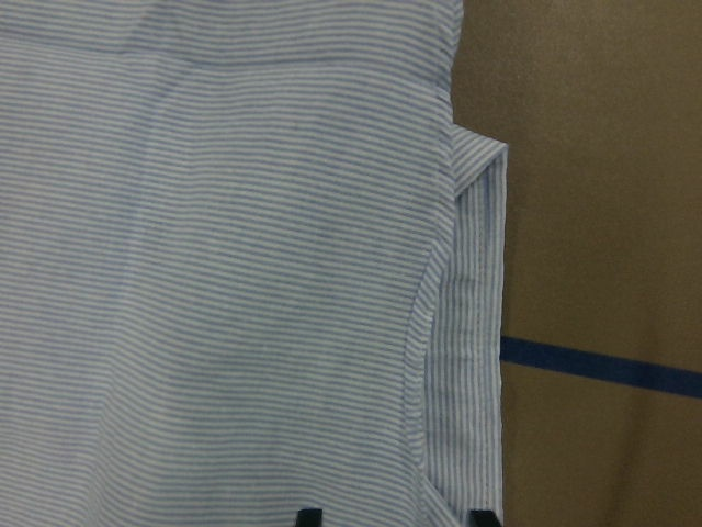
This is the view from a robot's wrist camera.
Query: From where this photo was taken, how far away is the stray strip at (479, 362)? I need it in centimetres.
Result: The stray strip at (479, 362) sits about 19.4 cm away.
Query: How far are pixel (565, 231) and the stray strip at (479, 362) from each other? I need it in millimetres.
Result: 60 mm
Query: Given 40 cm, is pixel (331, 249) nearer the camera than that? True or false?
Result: True.
